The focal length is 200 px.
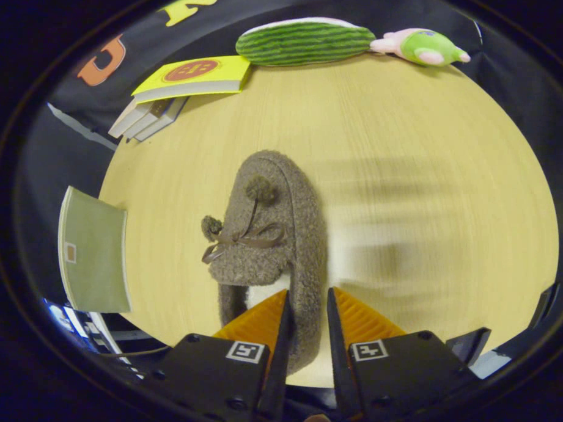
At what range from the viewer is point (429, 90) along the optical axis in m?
0.199

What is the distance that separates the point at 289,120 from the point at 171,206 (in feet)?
0.827

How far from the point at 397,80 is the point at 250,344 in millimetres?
415

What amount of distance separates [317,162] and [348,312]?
7.46 inches

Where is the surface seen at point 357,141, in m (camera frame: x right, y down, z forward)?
(0.090, -0.099, 0.220)

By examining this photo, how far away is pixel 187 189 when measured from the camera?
0.307 m

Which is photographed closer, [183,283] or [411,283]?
[411,283]

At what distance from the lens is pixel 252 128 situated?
0.295 meters

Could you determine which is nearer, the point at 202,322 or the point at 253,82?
the point at 202,322

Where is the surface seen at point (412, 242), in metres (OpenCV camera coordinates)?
(0.129, 0.036, 0.166)

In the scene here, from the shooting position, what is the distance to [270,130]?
0.912 feet

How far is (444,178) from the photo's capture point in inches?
6.57

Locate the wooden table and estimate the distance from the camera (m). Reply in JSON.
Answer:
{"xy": [430, 173], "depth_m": 0.175}

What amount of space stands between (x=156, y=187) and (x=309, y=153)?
0.312m

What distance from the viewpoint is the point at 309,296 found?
13.8 cm

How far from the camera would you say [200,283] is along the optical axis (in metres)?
0.249

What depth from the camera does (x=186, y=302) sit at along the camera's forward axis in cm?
25.0

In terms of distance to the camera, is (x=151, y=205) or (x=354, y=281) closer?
(x=354, y=281)
